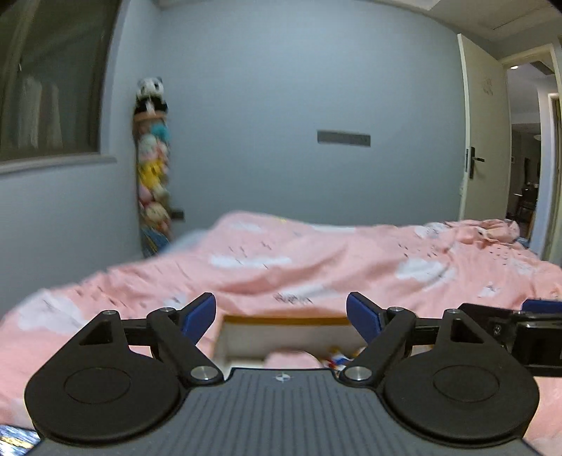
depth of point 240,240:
93.7 centimeters
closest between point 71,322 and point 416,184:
point 71,322
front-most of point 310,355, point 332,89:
point 310,355
